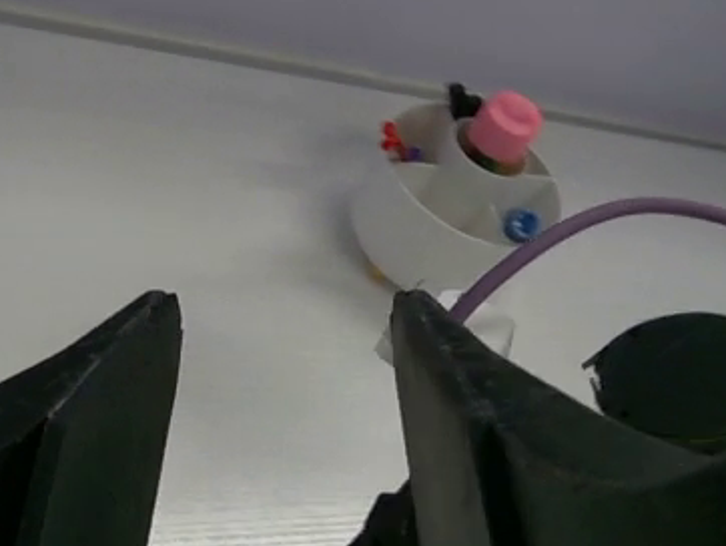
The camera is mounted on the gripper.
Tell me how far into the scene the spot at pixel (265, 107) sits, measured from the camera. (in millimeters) I'd estimate 686 mm.
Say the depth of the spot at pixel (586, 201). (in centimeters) It's 79 cm away.
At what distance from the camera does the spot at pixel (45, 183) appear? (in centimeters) 54 cm, roughly.
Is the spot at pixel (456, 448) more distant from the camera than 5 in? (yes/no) no
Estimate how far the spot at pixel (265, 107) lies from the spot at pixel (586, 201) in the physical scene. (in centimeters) approx 33 cm
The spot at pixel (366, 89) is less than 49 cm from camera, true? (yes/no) no
